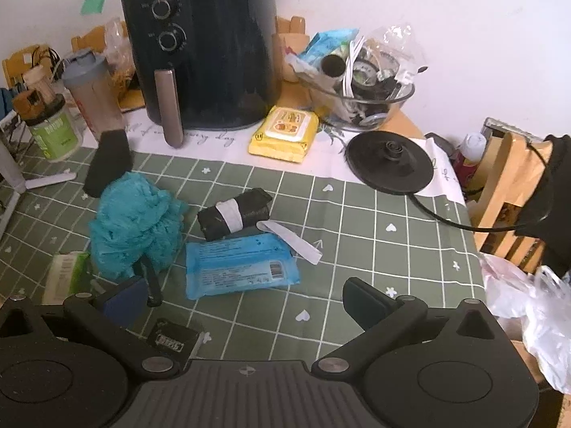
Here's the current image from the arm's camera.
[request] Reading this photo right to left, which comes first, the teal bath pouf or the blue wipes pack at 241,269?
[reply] the blue wipes pack
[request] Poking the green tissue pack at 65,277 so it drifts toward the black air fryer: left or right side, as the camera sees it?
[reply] left
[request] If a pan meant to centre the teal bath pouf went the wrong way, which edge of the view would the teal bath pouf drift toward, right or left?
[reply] left
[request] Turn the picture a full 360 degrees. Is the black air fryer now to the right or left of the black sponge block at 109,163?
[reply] right
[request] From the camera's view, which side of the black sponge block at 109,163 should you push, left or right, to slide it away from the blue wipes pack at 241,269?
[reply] right
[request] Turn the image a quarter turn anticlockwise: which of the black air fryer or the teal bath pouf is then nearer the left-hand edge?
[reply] the black air fryer
